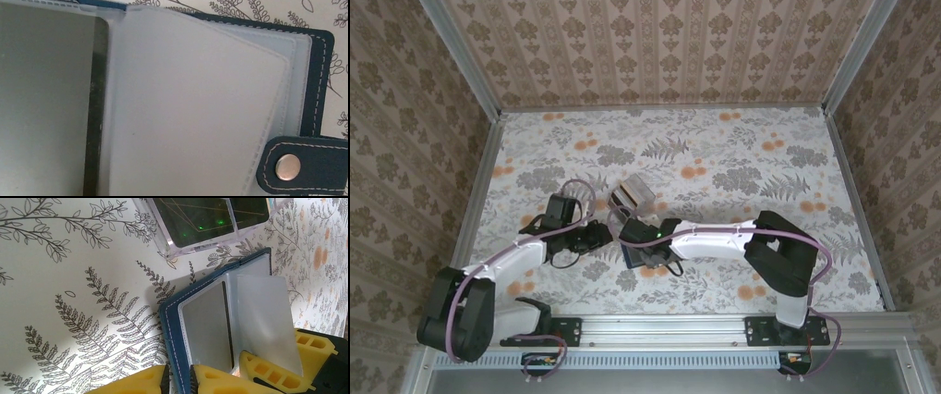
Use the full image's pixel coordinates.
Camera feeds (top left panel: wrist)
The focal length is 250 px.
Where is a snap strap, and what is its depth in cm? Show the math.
Position in the image: (303, 166)
Endpoints: (303, 193), (304, 137)
Apparent size = sqrt((304 - 303)^2 + (193 - 137)^2) = 56 px
Physical size: about 2.0 cm
Distance = focal length * physical size / apparent size = 250 * 2.0 / 56 = 8.9 cm
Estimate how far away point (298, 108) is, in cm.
10.5
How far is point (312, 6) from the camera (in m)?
0.10
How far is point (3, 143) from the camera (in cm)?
9.5
